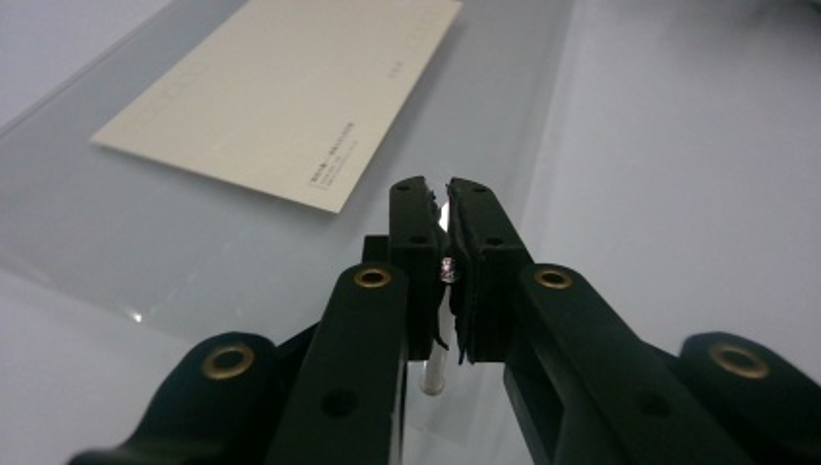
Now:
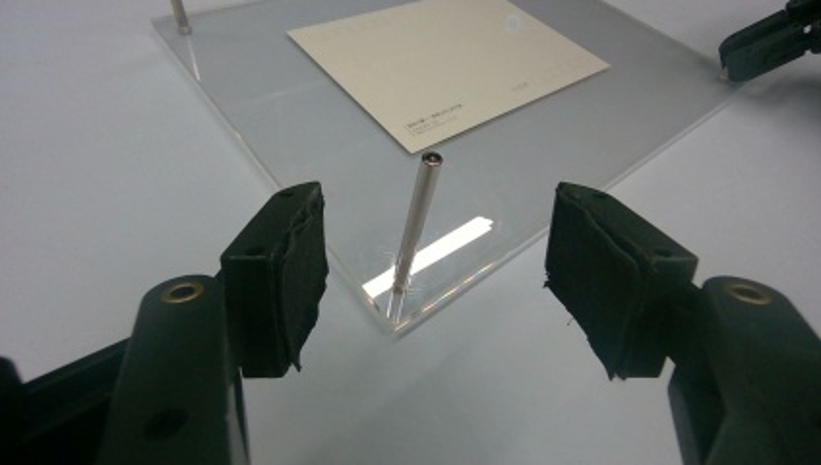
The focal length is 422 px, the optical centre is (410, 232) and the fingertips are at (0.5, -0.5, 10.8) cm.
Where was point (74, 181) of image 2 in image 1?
out of view
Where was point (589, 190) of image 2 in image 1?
[96, 456]
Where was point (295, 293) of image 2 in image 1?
out of view
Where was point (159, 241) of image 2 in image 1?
out of view
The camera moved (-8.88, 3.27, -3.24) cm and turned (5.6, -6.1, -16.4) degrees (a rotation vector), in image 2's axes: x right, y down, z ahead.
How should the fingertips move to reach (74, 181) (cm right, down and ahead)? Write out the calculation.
Same point in image 1: out of view, so can't triangulate
Estimated depth ~ 18.2 cm
Right of the camera ~ -14.7 cm
Down from the camera ~ -2.3 cm
Offset = (right, down, depth) - fingertips = (-14.7, -2.3, 18.2) - (0.5, -0.5, 10.8) = (-15.2, -1.8, 7.4) cm
Would closing now pinch that exact spot? no
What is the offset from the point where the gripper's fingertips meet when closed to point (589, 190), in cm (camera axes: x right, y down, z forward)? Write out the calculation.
Same point in image 1: (96, 456)
Lens distortion: small
Without the rotation = (96, 456) rotated by (-5.6, 6.1, 16.4) degrees = (96, 400)
Shift in x = 96 - 589 = -493 px
Pixels from centre = 96 - 410 = -314 px
Depth = (focal length * move right - pixels from centre * move ahead) / shift = (422 * (-8.88) - (-314) * (-3.24)) / (-493) = (-3747.36 - 1017.36) / (-493) = -4764.72 / (-493) = 9.7 cm
Right of the camera = (x - centre x) * depth / focal length = (589 - 410) * 9.7 / 422 = 4.1 cm
Down from the camera = (y - centre y) * depth / focal length = (190 - 232) * 9.7 / 422 = -1.0 cm
Offset = (right, down, depth) - fingertips = (4.1, -1.0, 9.7) - (0.5, -0.5, 10.8) = (3.6, -0.5, -1.1) cm
Would closing now pinch that exact spot? maybe
